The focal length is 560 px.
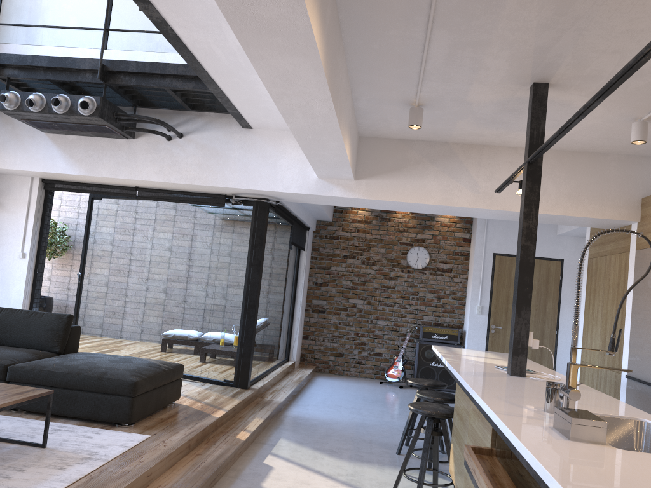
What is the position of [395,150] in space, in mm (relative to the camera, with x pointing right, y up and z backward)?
(677, 990, -5483)

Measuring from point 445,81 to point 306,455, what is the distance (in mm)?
3047

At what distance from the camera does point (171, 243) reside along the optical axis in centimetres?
657

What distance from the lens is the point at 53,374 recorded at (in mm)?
4143

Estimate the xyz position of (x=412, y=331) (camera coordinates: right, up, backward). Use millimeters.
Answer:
(1356, -1221, -8742)

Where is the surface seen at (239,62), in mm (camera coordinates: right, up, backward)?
(-607, 1340, -3970)

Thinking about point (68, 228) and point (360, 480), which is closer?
point (360, 480)

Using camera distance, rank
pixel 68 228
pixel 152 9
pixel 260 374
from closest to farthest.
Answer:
1. pixel 152 9
2. pixel 260 374
3. pixel 68 228

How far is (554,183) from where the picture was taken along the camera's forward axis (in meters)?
5.30

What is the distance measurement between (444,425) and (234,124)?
3.55 meters

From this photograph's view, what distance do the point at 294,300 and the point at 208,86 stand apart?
182 inches

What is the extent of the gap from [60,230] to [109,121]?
4.86 meters

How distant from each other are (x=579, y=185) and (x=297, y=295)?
15.0 feet

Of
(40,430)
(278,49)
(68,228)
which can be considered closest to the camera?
(278,49)

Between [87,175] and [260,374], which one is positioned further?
[260,374]

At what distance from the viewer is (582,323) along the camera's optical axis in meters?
6.44

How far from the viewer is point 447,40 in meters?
3.31

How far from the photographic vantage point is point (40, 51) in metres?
6.40

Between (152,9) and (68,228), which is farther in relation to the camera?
(68,228)

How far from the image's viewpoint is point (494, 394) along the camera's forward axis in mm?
2823

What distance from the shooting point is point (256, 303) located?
6.03 metres

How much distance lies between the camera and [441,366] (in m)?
8.42

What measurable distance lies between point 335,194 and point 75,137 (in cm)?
278
